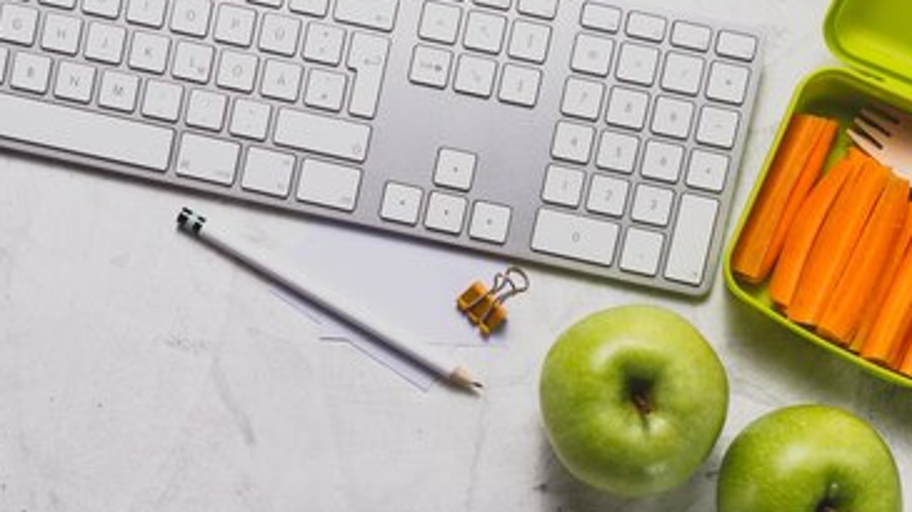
Query: What's the spatial distance between the orange carrot stick at pixel column 835, row 243 and the white pencil at pixel column 323, row 298?
(A) 12.1 centimetres
(B) 21.2 centimetres
Result: (B)
Query: camera to the green apple at pixel column 633, row 400 distance pls
(A) 292.4 centimetres
(B) 119.1 centimetres
(C) 76.0 centimetres
(D) 186.6 centimetres
Result: (C)
Query: Along the viewing direction, how far away is the surface at column 843, row 111?
(A) 41.3 centimetres
(B) 21.1 centimetres
(C) 157.8 centimetres
(D) 80.7 centimetres
Result: (D)
Query: Camera-to-white pencil range?
(A) 80.0 centimetres
(B) 38.2 centimetres
Result: (A)
Query: What distance is the orange carrot stick at pixel column 835, row 243 from the camera at?
(A) 78.9 centimetres
(B) 326.9 centimetres
(C) 203.5 centimetres
(D) 126.7 centimetres
Result: (A)
Query: What is the depth value of the surface at column 855, row 31?
(A) 78.6 centimetres
(B) 248.0 centimetres
(C) 440.6 centimetres
(D) 139.6 centimetres
Result: (A)
Query: Please report the distance between the lens and the surface at column 318, row 510.
(A) 80.6 centimetres
(B) 52.2 centimetres
Result: (A)
Query: Range to the surface at column 693, row 388?
(A) 140.0 centimetres
(B) 74.9 centimetres
Result: (B)
